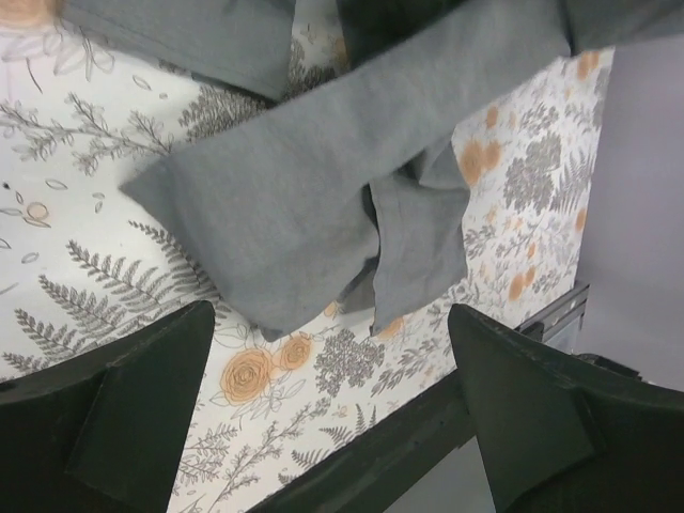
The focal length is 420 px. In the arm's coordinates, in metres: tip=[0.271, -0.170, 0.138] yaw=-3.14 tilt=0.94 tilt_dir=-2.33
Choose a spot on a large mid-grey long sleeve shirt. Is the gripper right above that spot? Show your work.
Large mid-grey long sleeve shirt: pixel (289, 203)
Spot straight below the gripper: (207, 262)
Gap right in the image ≈ 0.043 m
Gap up in the image ≈ 0.028 m
Image right, in the arm's axes = (cos(yaw), sin(yaw)) = (cos(-3.14), sin(-3.14)) = (-1.000, -0.002)
Image up, in the arm's axes = (-sin(yaw), cos(yaw)) = (0.002, -1.000)
Move = gap right × image right + gap up × image up = 0.043 × (-1.000, -0.002) + 0.028 × (0.002, -1.000) = (-0.043, -0.028) m
Goal = tip + move = (0.271, -0.170) + (-0.043, -0.028) = (0.228, -0.198) m
Length of the move = √((-0.043)² + (-0.028)²) = 0.051 m
Lined up (within 0.02 m)? 0.051 ≥ 0.02, so no
